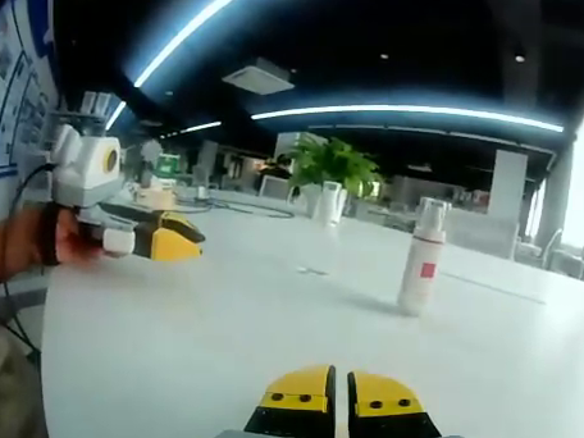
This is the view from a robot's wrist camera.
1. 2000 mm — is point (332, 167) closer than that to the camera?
Yes
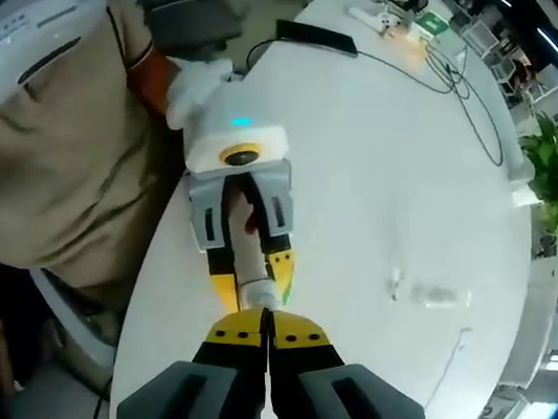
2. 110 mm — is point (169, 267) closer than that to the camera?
No
